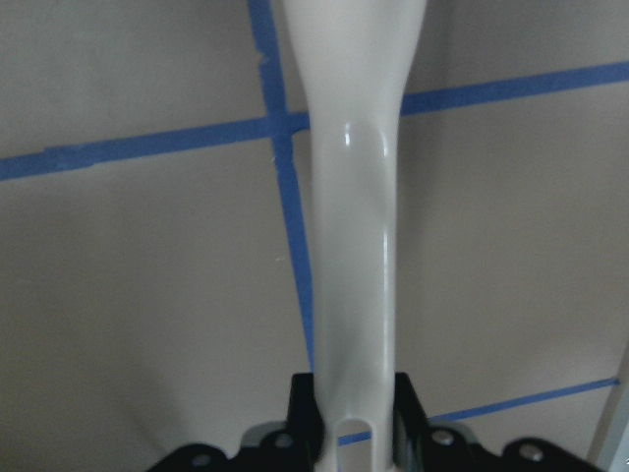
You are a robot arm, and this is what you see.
Query: Quick one: depth of the spot at (561, 161)?
a: 0.09 meters b: 0.15 meters c: 0.25 meters d: 0.06 meters
Result: c
Query: Estimate the camera's range to the spot at (9, 316).
a: 0.43 meters b: 0.24 meters c: 0.13 meters
Result: b
Query: What depth does the camera see the spot at (415, 137) at?
a: 0.32 meters b: 0.22 meters
Result: b
Query: Give me the range from the camera to the spot at (356, 96).
a: 0.11 meters b: 0.21 meters
Result: a
Query: Tell me the distance between the camera and the spot at (266, 143).
a: 0.11 meters b: 0.05 meters c: 0.21 meters
Result: c
Query: Depth reading at the spot at (496, 412)?
a: 0.36 meters b: 0.10 meters c: 0.19 meters
Result: a
Query: 0.11 meters: is the spot at (208, 56) farther than that from the camera?
a: Yes b: No
Result: a
Query: Quick check: how far is the spot at (561, 161) from the spot at (356, 96)?
a: 0.09 meters b: 0.18 meters c: 0.36 meters
Result: b
